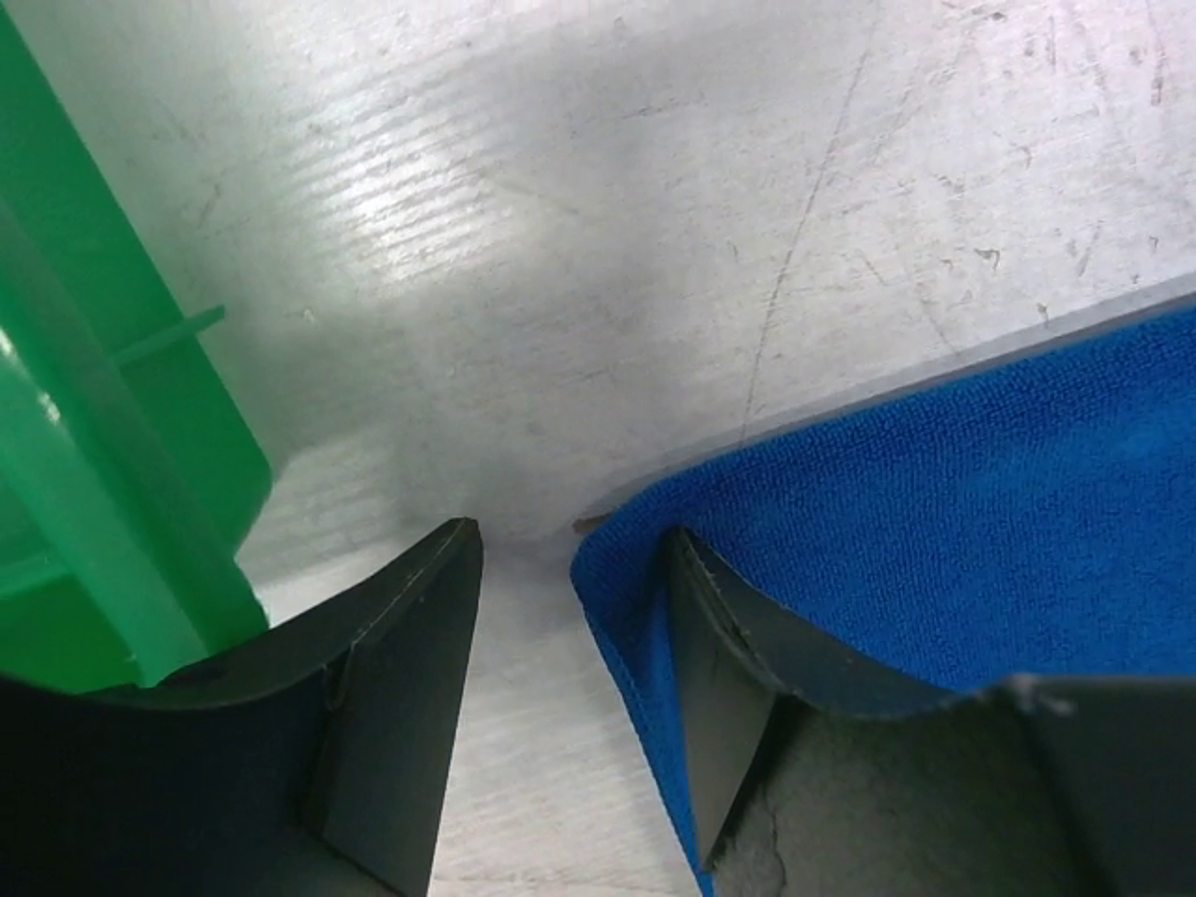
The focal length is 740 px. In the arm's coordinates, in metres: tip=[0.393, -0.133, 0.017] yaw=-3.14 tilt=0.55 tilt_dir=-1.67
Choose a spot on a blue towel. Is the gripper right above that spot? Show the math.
Blue towel: pixel (982, 527)
Going straight down, the gripper lands at: (569, 531)
Gap right in the image ~ 0.087 m
Gap up in the image ~ 0.002 m
Image right, in the arm's axes = (cos(yaw), sin(yaw)) = (cos(-3.14), sin(-3.14)) = (-1.000, -0.002)
Image up, in the arm's axes = (-sin(yaw), cos(yaw)) = (0.002, -1.000)
Move = gap right * image right + gap up * image up = 0.087 * (-1.000, -0.002) + 0.002 * (0.002, -1.000) = (-0.087, -0.002) m
Goal = tip + move = (0.393, -0.133) + (-0.087, -0.002) = (0.306, -0.135) m
Length of the move = sqrt((-0.087)**2 + (-0.002)**2) = 0.087 m
Lined up (within 0.02 m)? 0.087 >= 0.02, so no
